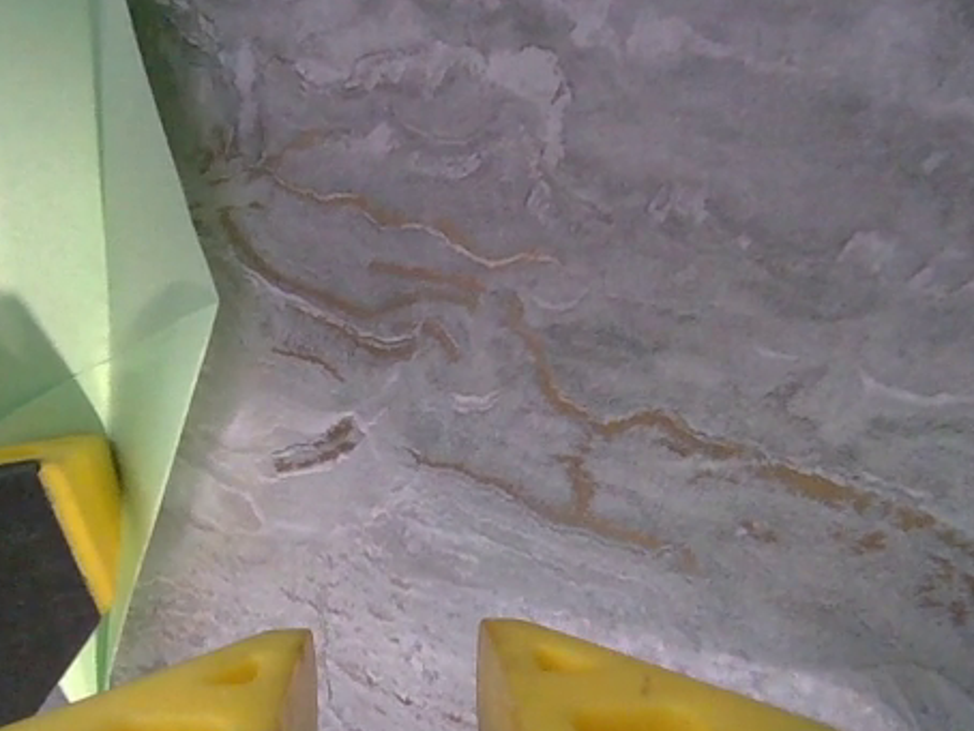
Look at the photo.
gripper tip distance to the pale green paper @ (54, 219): 5.3 inches
